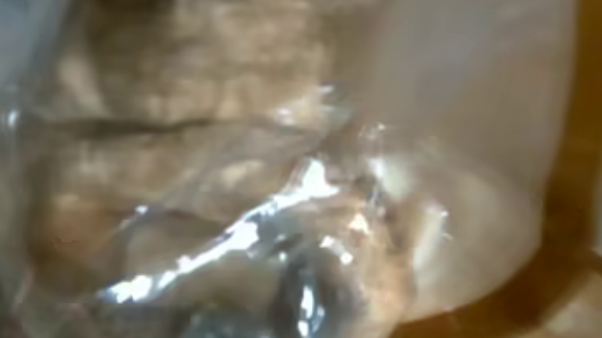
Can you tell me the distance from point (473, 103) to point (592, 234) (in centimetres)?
3.2

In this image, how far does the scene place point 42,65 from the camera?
0.107 metres

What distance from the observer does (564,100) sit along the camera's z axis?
10.5 centimetres

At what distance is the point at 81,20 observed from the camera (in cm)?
10.5

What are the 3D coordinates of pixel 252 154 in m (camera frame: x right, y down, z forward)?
(-0.009, -0.003, 0.106)

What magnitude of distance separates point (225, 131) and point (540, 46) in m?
0.058

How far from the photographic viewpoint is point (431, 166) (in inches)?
4.30

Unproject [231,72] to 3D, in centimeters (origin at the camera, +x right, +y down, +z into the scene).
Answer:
(-1.3, -1.8, 10.5)

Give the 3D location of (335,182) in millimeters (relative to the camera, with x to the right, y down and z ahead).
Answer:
(6, 2, 107)

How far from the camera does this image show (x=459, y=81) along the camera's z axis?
0.107 metres

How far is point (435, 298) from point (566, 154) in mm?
36

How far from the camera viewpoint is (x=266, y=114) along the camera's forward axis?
106 mm

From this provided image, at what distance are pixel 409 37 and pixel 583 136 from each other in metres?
0.035

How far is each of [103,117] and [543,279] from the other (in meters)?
0.090

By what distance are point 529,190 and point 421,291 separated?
28 millimetres

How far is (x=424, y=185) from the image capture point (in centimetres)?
11.0

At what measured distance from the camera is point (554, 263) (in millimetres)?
111

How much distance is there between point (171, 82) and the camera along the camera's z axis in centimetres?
10.6
